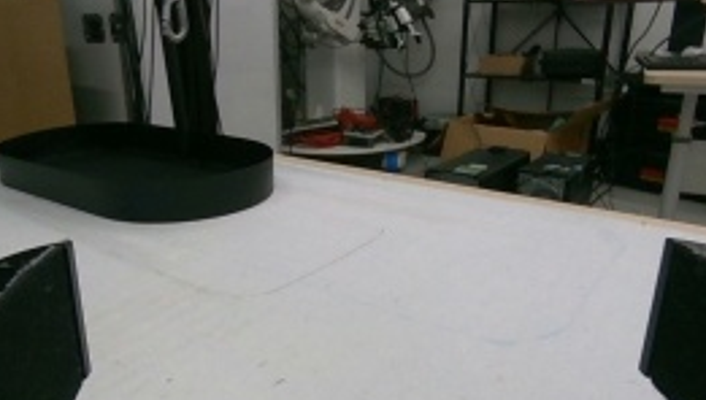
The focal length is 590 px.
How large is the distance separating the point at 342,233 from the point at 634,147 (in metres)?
2.637

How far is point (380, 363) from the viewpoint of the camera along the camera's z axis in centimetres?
23.9

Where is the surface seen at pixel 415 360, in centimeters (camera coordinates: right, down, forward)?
(2.5, 6.7, 24.2)

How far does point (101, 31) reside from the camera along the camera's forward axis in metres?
2.197

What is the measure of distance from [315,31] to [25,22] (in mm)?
1539

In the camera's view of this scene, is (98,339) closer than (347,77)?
Yes

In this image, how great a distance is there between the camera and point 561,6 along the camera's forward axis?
3.159 metres

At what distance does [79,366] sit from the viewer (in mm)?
87

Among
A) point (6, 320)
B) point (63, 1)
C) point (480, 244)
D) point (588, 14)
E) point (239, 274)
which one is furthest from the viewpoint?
point (588, 14)

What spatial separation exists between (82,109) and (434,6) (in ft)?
6.766

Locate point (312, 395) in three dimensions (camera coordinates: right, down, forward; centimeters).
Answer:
(-1.5, 7.4, 21.6)

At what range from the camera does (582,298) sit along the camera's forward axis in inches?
11.74

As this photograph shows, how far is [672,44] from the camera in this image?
167.0 cm

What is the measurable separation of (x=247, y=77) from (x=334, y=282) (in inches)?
88.45

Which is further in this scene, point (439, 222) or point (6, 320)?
point (439, 222)

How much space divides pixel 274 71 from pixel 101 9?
2.400 ft

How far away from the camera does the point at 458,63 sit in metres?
3.517

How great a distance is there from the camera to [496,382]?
0.228 metres

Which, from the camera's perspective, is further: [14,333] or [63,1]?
[63,1]

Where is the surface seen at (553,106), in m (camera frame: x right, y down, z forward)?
(1.030, -0.480, 3.202)

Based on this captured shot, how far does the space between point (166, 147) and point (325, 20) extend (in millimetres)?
2583

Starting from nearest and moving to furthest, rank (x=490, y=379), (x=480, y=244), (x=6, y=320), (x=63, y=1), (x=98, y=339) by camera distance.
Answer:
(x=6, y=320) → (x=490, y=379) → (x=98, y=339) → (x=480, y=244) → (x=63, y=1)

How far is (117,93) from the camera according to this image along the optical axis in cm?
226.0
